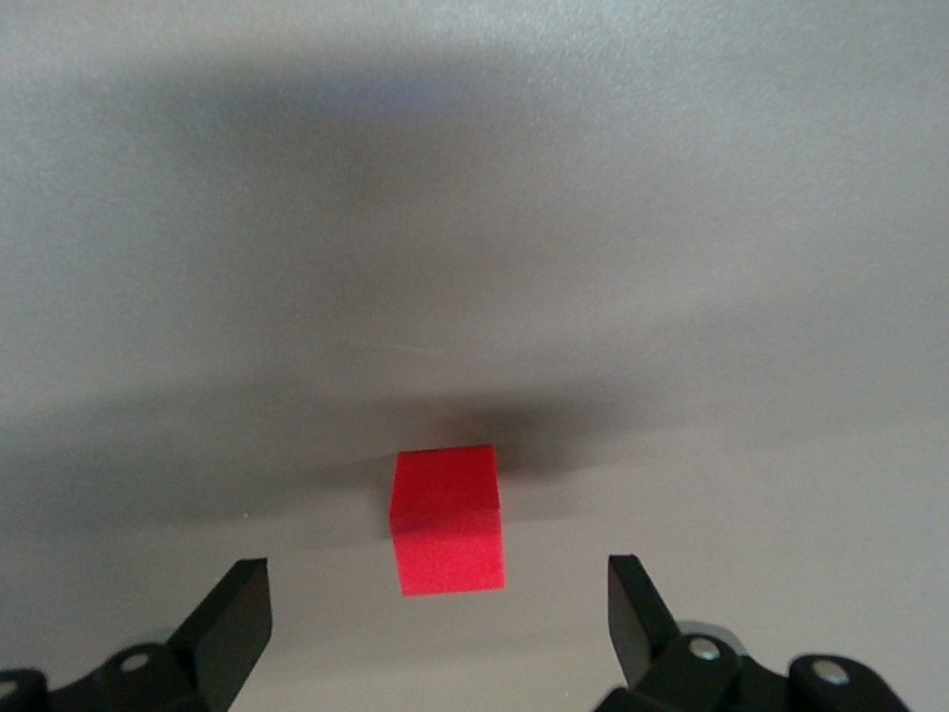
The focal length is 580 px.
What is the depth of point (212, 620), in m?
0.118
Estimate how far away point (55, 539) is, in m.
0.217
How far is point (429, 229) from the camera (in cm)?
17.1
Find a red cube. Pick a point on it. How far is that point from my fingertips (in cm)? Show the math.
Where the fingertips would meet: pixel (439, 567), depth ~ 16.4 cm
Red cube: pixel (447, 519), depth ~ 17.8 cm
Forward = object depth - fingertip depth = 17.8 - 16.4 = 1.4 cm
Right of the fingertips ~ 0.1 cm
Down from the fingertips ~ -1.0 cm
Total distance = sqrt(forward**2 + right**2 + down**2) = sqrt(1.4**2 + 0.1**2 + (-1.0)**2) = 1.7 cm
